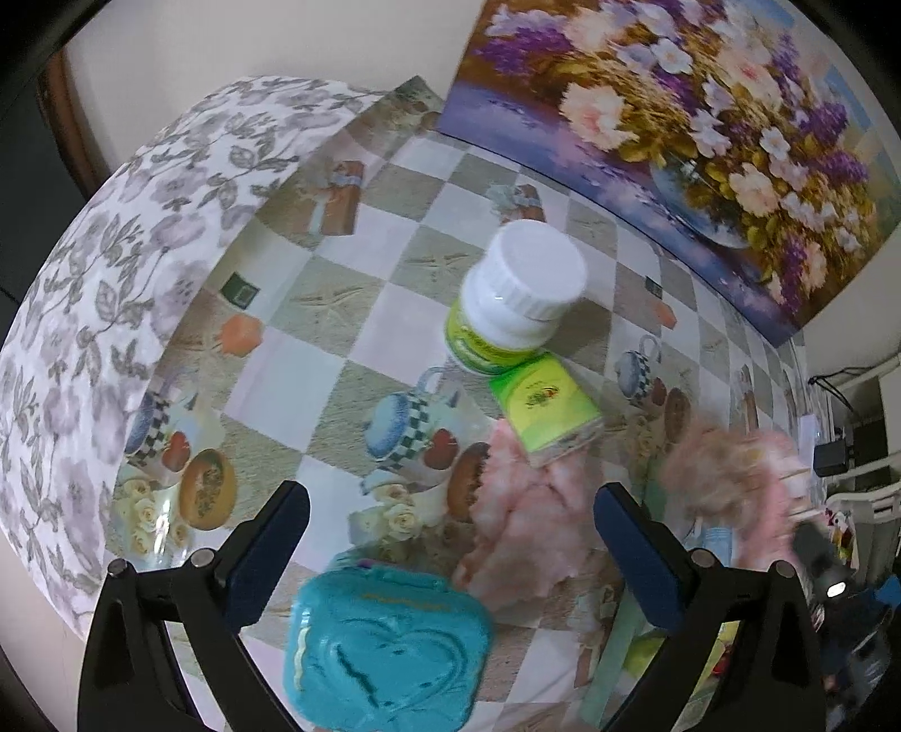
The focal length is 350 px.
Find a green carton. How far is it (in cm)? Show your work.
Position in the image: (544, 406)
Endpoints: (510, 426), (583, 390)
Span in pixels = sqrt((583 - 510)^2 + (426 - 390)^2) = 81 px
Actual span: about 4.7 cm
Distance = focal length * actual span / span in pixels = 350 * 4.7 / 81 = 20.3 cm
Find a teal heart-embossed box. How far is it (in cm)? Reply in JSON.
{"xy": [389, 642], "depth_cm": 10.0}
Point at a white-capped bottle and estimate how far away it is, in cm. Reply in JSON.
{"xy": [513, 293], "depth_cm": 14.7}
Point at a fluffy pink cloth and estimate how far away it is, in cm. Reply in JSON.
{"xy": [524, 524], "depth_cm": 17.2}
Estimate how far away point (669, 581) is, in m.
0.059
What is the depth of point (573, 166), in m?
0.302
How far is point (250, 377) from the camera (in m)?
0.197
